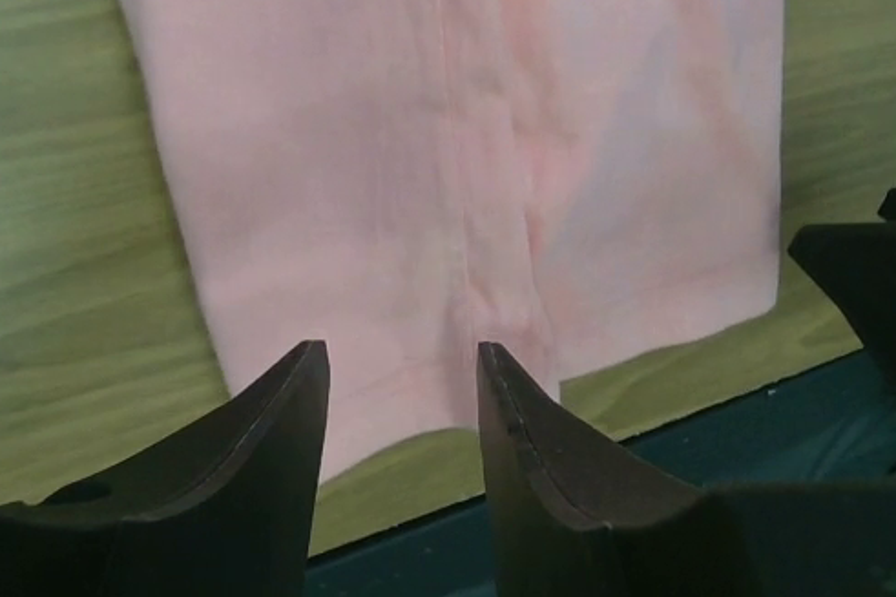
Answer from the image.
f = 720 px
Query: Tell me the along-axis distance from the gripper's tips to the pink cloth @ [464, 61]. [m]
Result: 0.103
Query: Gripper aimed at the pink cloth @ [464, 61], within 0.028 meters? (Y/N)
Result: Y
